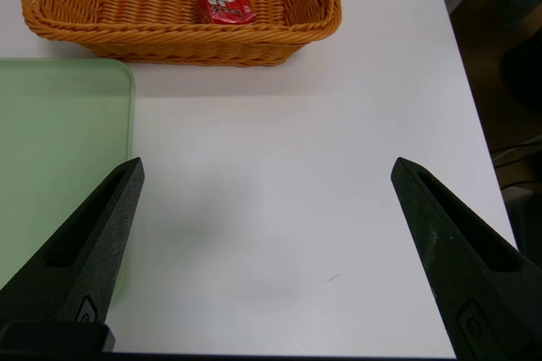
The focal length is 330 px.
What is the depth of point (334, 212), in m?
0.337
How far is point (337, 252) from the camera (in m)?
0.323
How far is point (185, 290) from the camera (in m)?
0.304
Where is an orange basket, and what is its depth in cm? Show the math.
Position in the image: (181, 40)
Edges: (35, 33), (333, 33)
Size in the image = 333 - 35 = 298 px
True size ≈ 27.3 cm
Depth = focal length * true size / size in the image = 330 * 27.3 / 298 = 30.2 cm
